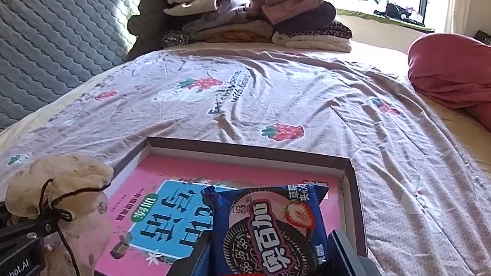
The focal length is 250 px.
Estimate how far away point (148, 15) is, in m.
0.988
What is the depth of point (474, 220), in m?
0.259
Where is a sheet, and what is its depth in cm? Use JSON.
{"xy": [440, 230], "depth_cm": 25.7}
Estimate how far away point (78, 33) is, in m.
0.620
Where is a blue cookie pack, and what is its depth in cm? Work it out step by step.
Pixel: (271, 255)
Opposite edges: (212, 247), (327, 244)
Size in pixels = √((327 - 212)² + (247 - 244)²) = 115 px
Actual size ≈ 5.0 cm
Depth = focal length × actual size / size in pixels = 250 × 5.0 / 115 = 10.9 cm
